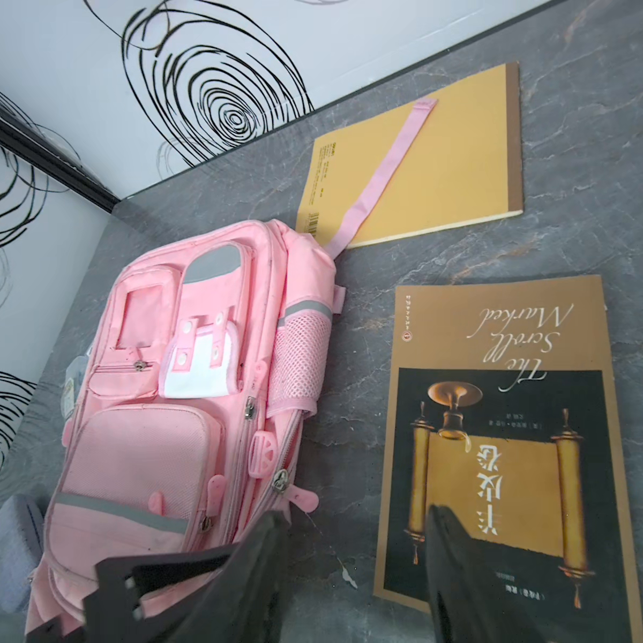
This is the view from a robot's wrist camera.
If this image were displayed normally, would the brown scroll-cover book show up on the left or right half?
Right.
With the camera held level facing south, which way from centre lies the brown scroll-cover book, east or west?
West.
